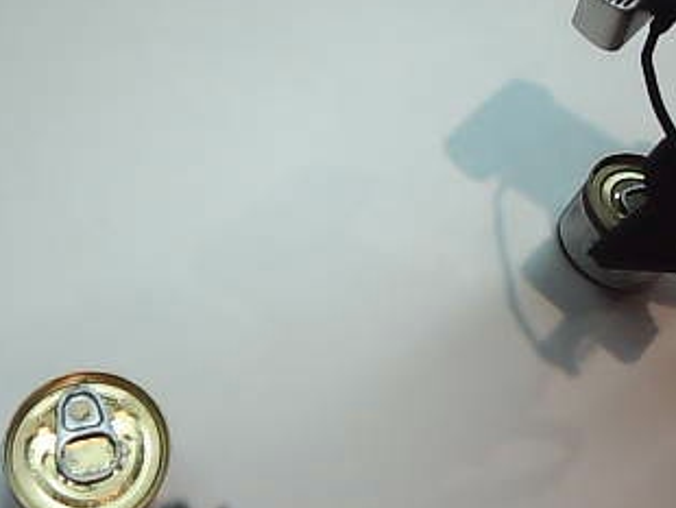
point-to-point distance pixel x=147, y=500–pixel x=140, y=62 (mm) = 246
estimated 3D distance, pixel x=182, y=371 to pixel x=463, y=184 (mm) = 172
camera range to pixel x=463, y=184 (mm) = 486
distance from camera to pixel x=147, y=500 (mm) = 300
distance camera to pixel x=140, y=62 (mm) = 477
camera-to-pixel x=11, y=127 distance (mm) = 438
